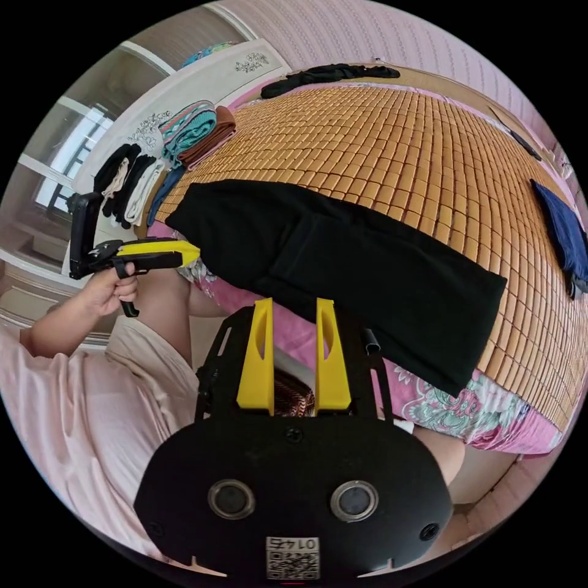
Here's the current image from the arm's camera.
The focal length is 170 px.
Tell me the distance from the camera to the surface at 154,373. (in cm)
Looks like 20.9 cm.
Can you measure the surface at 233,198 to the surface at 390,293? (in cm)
Looks like 31.8 cm.
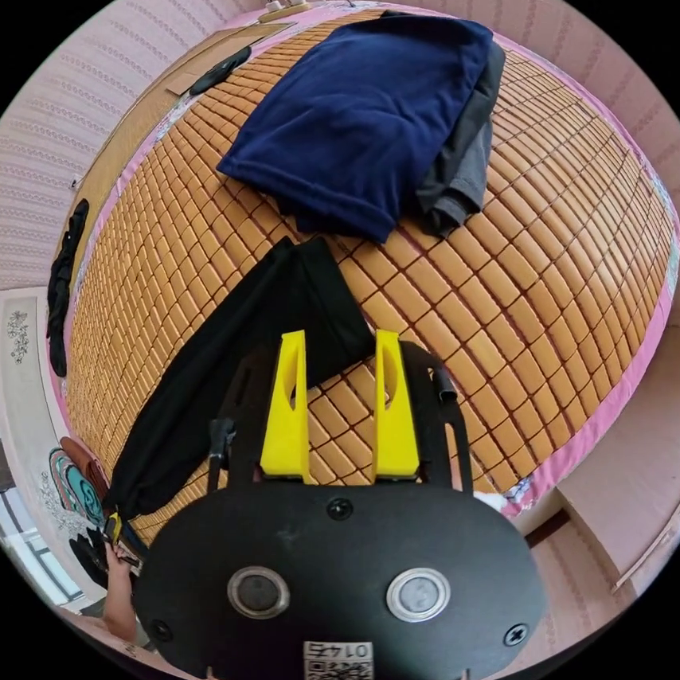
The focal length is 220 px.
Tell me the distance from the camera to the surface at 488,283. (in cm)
Looks like 15.1 cm.
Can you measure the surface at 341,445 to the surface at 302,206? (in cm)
Looks like 20.9 cm.
